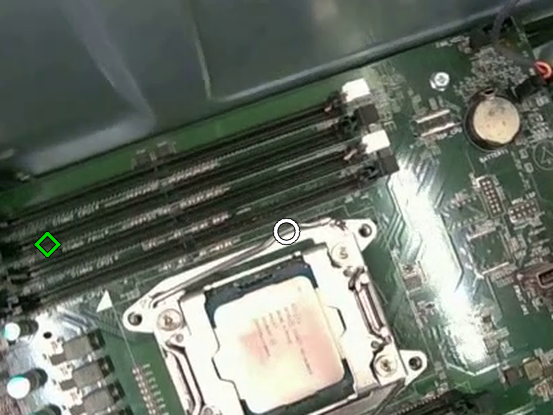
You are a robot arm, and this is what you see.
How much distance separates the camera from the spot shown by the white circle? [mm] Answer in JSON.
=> {"estimate_mm": 207}
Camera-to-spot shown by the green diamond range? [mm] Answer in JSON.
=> {"estimate_mm": 204}
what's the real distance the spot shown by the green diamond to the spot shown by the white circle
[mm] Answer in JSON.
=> {"estimate_mm": 91}
